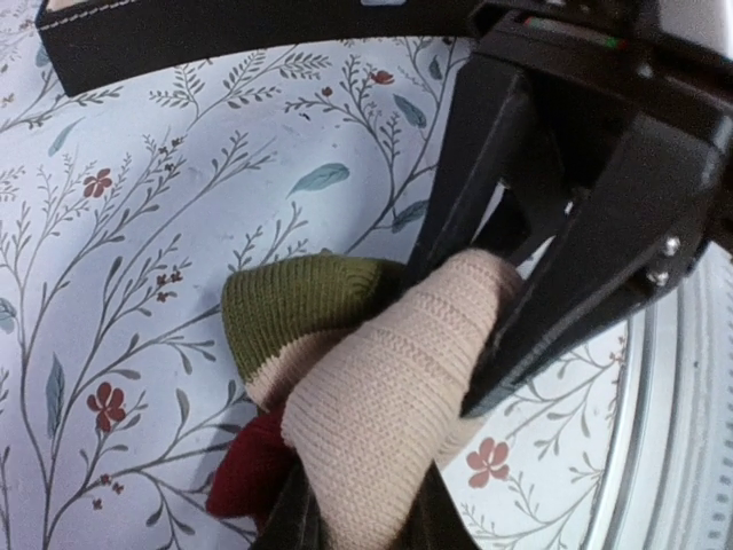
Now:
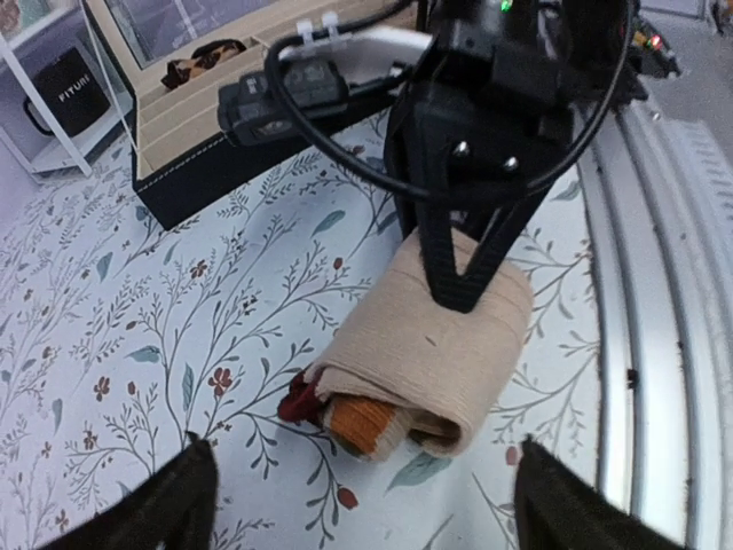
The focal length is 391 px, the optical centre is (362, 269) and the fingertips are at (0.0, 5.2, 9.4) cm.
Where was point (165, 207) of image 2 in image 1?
[77, 62]
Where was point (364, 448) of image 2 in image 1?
out of view
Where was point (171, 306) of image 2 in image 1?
[43, 236]
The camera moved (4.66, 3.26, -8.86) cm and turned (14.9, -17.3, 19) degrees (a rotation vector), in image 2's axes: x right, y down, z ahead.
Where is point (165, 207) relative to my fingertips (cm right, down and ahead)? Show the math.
Same point in image 1: (77, 62)
Lens distortion: too large to triangulate
Estimated depth: about 26.8 cm
Right of the camera: about -14.9 cm
Down from the camera: about -4.7 cm
From the fingertips = (right, down, depth) - fingertips = (-14.9, -4.7, 26.8) - (0.0, 5.2, 9.4) = (-14.9, -9.9, 17.4) cm
Would closing now pinch that exact spot? no
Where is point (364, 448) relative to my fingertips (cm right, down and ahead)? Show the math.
Same point in image 1: out of view, so can't triangulate
Estimated depth: about 11.7 cm
Right of the camera: about 0.1 cm
Down from the camera: about 5.8 cm
From the fingertips = (right, down, depth) - fingertips = (0.1, 5.8, 11.7) - (0.0, 5.2, 9.4) = (0.1, 0.6, 2.3) cm
Would closing now pinch that exact spot? no
